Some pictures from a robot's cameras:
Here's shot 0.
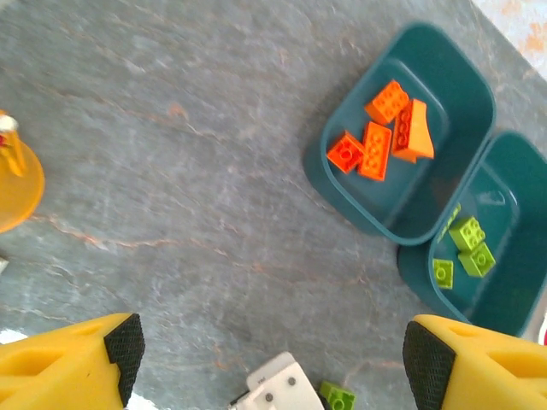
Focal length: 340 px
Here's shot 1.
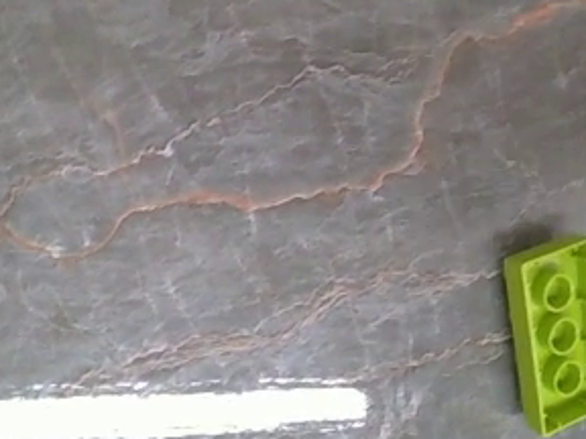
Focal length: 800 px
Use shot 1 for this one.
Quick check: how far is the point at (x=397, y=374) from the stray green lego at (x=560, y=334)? Approximately 2.5 inches
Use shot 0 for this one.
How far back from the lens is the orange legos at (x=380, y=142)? Approximately 15.8 inches
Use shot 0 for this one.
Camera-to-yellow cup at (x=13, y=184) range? Approximately 9.9 inches
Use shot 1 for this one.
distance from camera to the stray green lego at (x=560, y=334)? Approximately 11.2 inches
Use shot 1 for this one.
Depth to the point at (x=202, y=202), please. Approximately 8.9 inches
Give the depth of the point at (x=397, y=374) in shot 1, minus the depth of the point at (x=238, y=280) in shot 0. -3.1 inches
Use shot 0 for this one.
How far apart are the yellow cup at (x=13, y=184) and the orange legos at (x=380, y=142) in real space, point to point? Approximately 14.3 inches
